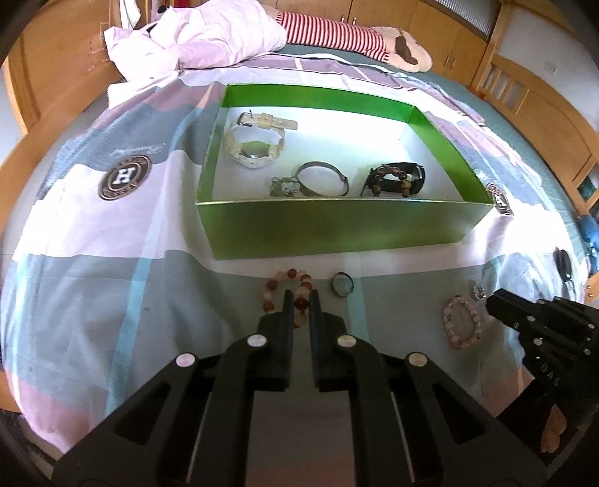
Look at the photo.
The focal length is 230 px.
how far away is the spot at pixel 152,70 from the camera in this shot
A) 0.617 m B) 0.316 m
B

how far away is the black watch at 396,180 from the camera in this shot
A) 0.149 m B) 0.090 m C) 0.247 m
C

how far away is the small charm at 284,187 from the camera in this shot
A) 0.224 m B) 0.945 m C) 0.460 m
A

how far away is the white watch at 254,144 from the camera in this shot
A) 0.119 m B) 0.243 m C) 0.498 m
B

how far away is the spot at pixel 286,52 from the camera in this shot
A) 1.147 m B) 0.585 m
B

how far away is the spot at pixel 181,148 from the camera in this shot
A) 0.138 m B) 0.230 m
B

